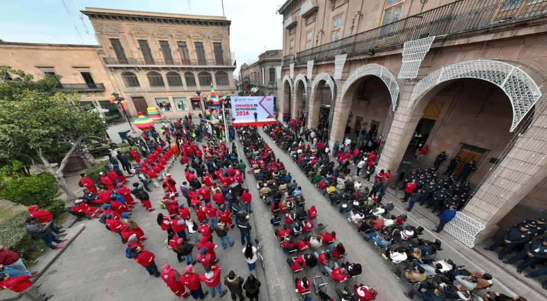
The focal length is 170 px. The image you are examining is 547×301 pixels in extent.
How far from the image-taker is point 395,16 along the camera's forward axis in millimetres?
10383

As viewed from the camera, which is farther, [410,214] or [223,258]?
[410,214]

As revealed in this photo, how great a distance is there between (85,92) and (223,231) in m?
33.6

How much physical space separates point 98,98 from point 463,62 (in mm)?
39284

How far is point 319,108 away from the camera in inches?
719

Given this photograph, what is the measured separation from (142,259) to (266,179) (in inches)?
254

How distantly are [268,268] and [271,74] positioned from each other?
33.9 meters

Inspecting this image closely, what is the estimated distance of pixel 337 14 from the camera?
1480 cm

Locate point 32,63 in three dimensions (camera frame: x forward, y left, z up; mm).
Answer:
(21781, 31528, 11416)

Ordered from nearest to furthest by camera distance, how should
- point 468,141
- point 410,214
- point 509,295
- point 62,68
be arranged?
point 509,295 < point 410,214 < point 468,141 < point 62,68

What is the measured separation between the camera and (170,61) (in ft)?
85.3

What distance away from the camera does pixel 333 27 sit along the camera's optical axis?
15438 mm

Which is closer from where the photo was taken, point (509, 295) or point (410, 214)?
point (509, 295)

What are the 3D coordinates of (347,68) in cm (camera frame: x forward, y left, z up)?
(1281, -570, 634)

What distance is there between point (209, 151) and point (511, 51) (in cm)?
1534

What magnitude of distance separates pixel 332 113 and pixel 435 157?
8.61m

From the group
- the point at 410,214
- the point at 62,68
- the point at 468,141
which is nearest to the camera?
the point at 410,214

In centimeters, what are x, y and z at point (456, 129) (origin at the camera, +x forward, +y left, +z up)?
(1110, -1220, 137)

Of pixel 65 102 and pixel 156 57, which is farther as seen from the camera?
pixel 156 57

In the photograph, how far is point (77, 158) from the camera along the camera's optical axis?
12.9 metres

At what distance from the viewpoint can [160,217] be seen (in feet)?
21.7

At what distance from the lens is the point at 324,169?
10.9m

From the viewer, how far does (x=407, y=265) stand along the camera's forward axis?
21.0 ft
